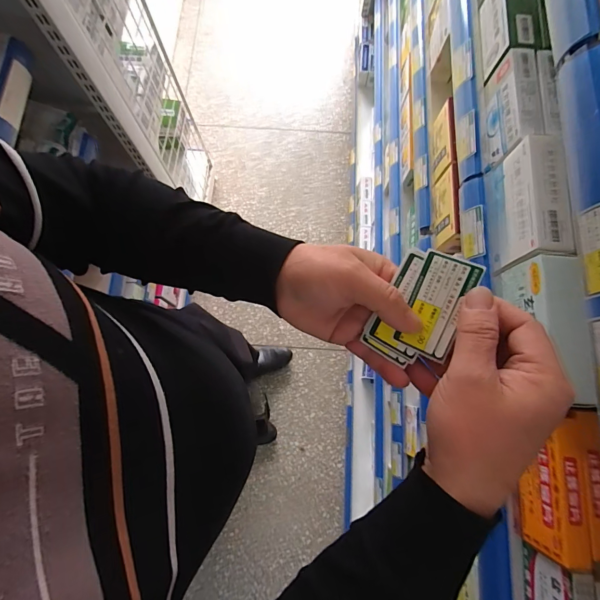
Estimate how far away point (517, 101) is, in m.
0.45
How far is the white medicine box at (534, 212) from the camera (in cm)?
42.8
